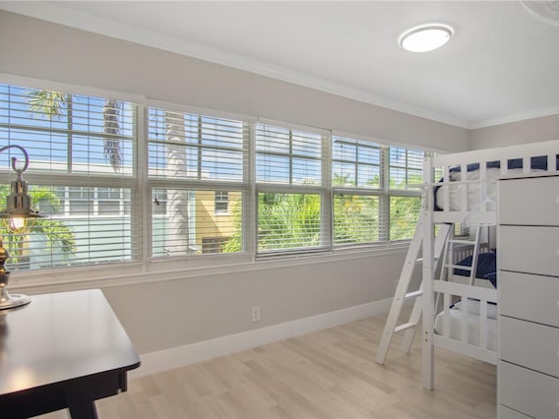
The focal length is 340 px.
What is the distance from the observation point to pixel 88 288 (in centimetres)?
213

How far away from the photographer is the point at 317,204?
3223 mm

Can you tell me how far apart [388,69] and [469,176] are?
1.32m

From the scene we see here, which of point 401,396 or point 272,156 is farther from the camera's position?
point 272,156

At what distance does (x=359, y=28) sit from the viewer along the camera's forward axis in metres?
2.24

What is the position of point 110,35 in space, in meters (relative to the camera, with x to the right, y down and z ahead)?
(-1.09, -1.13, 2.23)

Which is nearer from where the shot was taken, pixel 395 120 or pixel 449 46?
pixel 449 46

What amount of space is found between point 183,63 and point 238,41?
44 cm

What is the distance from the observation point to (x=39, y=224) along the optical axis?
2.03 m

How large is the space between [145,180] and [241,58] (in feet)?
4.01

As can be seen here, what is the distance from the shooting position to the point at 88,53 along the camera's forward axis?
2.17 m

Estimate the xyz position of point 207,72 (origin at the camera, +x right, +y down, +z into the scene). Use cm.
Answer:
(-55, -105, 260)

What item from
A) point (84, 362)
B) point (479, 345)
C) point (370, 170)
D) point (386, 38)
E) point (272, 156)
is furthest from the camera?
point (370, 170)

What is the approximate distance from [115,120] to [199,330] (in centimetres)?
159

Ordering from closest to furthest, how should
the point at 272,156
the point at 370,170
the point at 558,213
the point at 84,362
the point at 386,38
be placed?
the point at 84,362, the point at 558,213, the point at 386,38, the point at 272,156, the point at 370,170

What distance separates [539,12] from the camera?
1460 mm

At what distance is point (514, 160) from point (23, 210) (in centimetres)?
262

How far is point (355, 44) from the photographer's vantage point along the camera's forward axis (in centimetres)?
246

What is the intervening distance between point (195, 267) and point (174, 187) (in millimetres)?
611

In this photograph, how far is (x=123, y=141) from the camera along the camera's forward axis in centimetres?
229

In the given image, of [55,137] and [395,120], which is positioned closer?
[55,137]

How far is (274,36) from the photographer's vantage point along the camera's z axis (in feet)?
7.75

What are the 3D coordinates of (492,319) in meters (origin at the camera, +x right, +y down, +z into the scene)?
(1.28, 0.66, 2.00)
